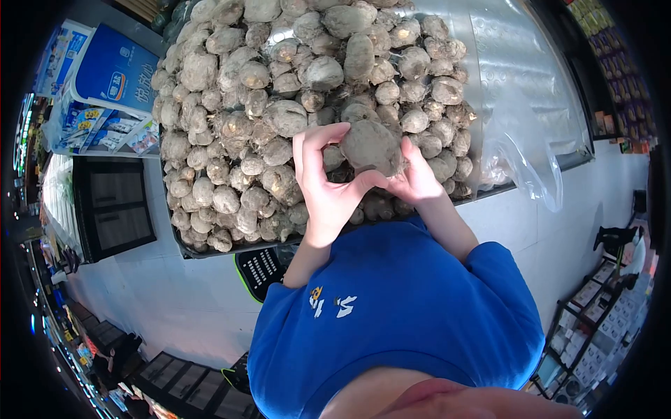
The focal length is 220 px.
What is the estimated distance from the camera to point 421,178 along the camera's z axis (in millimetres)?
241

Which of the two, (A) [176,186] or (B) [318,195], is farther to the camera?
(A) [176,186]

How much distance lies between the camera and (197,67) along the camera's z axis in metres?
0.252

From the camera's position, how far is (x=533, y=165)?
351 millimetres

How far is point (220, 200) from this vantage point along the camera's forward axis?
15.37 inches

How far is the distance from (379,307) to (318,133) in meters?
0.192

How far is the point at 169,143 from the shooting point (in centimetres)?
36.3

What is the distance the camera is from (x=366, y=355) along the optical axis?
170 mm

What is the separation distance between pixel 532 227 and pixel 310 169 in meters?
2.044

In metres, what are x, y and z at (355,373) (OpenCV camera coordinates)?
(0.017, 0.164, 0.155)

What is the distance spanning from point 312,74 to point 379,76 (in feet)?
0.364

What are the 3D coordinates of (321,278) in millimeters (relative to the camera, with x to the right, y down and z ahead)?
(-22, 107, 282)

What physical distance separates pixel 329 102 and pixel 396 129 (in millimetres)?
125

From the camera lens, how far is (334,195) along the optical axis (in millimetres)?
211

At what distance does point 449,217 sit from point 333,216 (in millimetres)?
178

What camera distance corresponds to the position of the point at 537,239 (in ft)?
4.209

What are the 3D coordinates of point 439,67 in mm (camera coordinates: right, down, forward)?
(177, -233, 292)

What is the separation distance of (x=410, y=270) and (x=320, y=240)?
12.0cm

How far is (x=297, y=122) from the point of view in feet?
0.987
